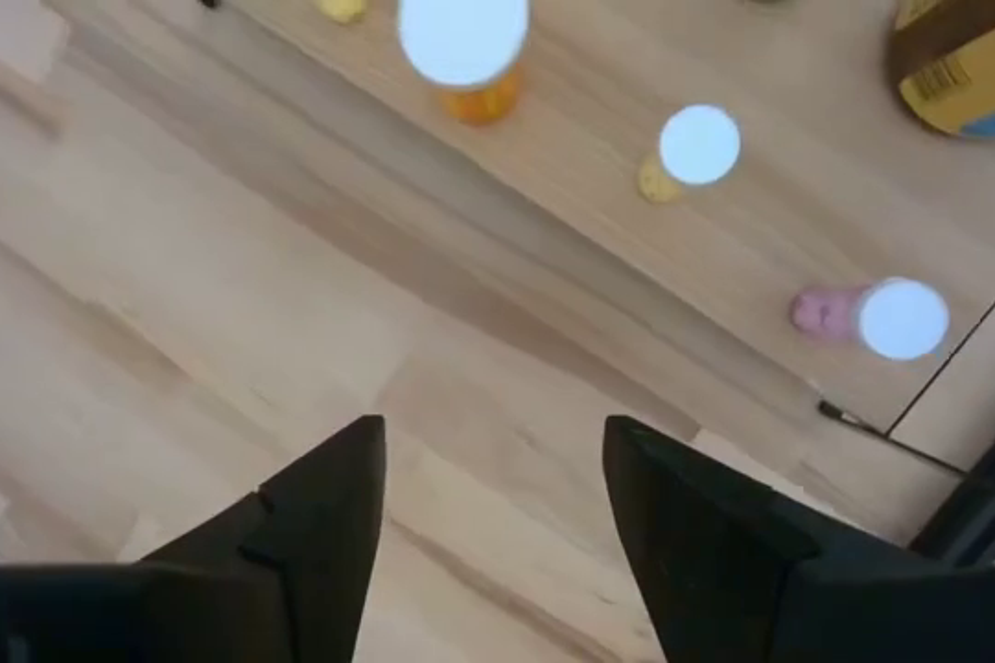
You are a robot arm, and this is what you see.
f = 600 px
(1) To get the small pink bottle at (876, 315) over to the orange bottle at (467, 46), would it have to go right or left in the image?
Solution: Left.
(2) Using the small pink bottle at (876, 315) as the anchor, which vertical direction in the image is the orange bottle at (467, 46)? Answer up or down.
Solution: Up.
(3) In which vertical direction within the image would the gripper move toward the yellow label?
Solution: Up.
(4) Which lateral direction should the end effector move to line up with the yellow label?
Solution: Right.
